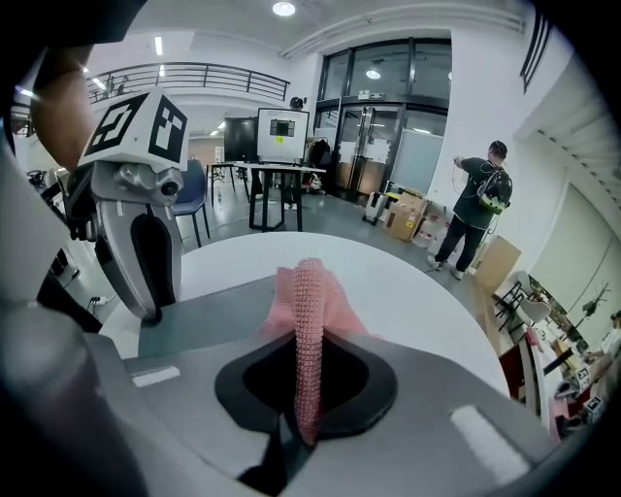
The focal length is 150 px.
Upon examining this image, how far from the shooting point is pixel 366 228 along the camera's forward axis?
2.413m

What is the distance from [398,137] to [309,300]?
4050 mm

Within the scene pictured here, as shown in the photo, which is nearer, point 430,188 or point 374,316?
point 374,316

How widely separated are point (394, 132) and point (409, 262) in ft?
9.928

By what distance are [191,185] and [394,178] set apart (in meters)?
3.775

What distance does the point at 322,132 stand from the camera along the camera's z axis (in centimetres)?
378.4

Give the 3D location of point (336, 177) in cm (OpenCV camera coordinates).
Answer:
(79.5, -213.5, 399.9)

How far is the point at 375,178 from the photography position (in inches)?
127.63

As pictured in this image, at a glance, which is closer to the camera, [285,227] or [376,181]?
[285,227]

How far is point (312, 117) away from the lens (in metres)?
3.736

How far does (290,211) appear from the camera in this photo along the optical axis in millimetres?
2486

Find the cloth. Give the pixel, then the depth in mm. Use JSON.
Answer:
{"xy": [307, 301], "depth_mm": 89}

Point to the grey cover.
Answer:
(209,315)

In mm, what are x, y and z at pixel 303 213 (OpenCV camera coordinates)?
(-108, -668, 2611)

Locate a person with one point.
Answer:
(476, 203)

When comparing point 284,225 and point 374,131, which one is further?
point 374,131

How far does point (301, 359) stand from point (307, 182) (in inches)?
167.73

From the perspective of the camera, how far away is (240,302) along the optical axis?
13.0 cm

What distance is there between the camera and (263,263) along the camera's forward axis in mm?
204

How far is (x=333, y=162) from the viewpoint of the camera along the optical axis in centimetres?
384.9
